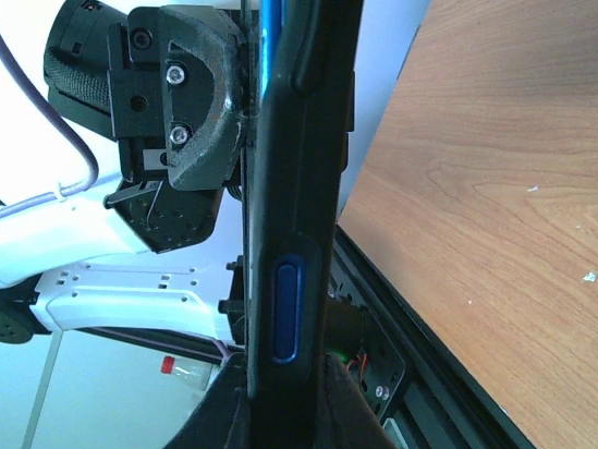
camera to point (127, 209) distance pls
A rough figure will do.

30 centimeters

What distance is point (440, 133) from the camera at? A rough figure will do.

45 centimeters

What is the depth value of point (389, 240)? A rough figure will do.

48 centimeters

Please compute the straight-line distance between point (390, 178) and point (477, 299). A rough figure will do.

24 centimeters

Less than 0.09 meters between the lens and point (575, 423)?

no

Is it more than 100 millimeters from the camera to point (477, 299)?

yes

